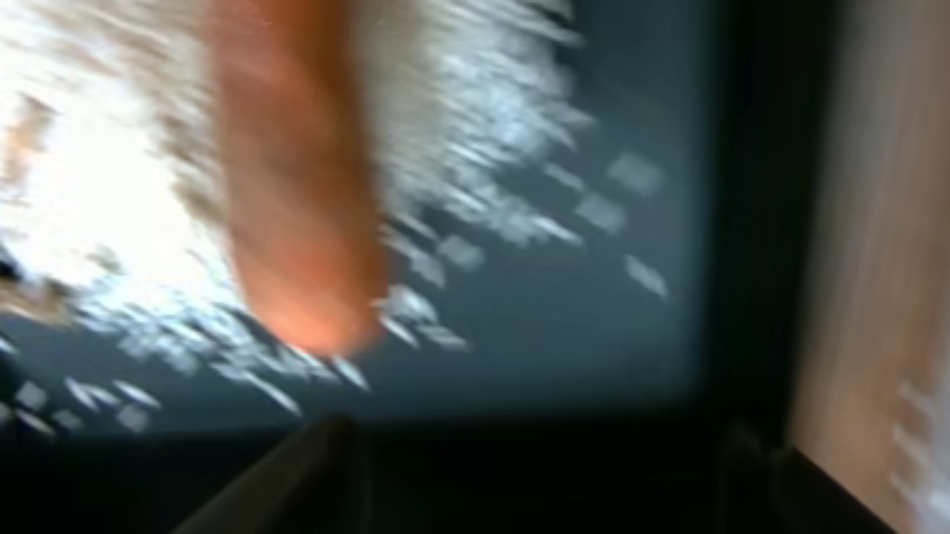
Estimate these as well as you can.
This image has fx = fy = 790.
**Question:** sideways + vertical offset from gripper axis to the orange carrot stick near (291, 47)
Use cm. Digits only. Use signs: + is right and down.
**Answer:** (-3.6, -3.8)

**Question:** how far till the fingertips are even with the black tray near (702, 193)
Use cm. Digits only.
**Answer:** 6.6

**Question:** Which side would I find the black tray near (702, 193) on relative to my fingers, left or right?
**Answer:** right

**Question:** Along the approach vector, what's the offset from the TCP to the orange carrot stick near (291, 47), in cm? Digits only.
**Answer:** 3.8

